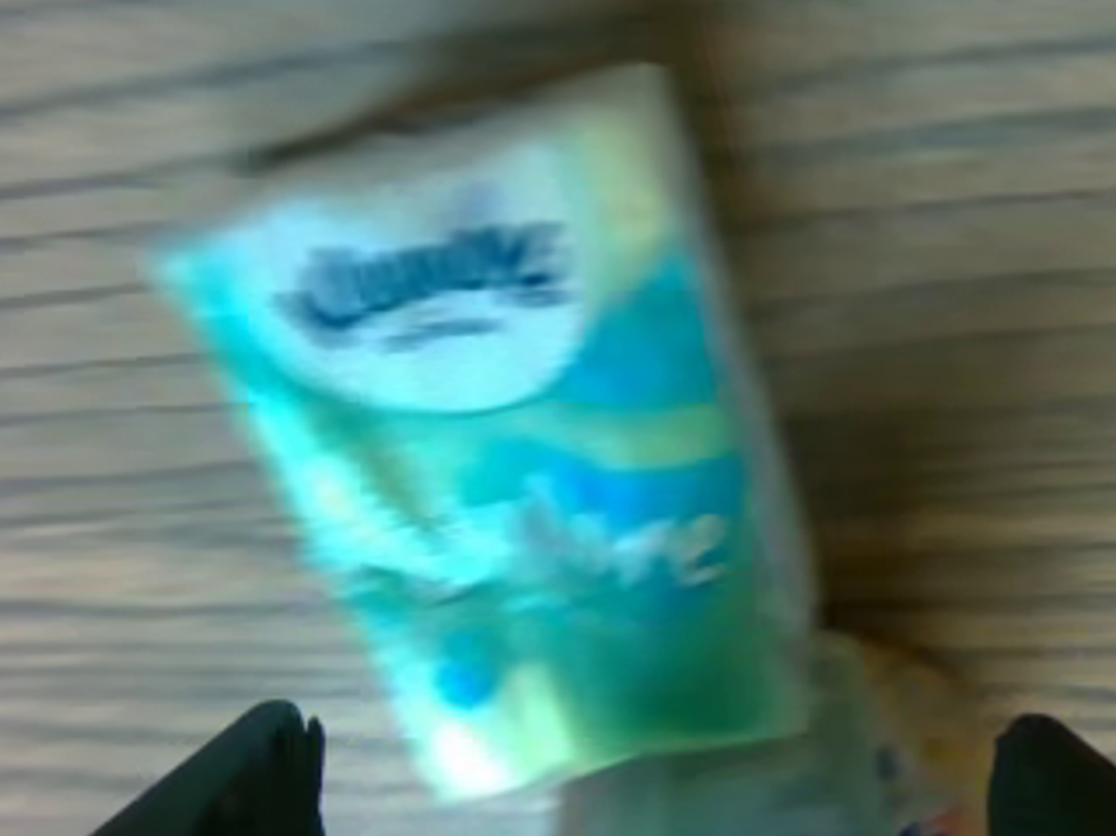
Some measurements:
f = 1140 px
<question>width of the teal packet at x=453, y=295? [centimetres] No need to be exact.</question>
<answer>5cm.</answer>
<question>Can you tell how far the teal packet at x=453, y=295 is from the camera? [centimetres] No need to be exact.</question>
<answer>11cm.</answer>
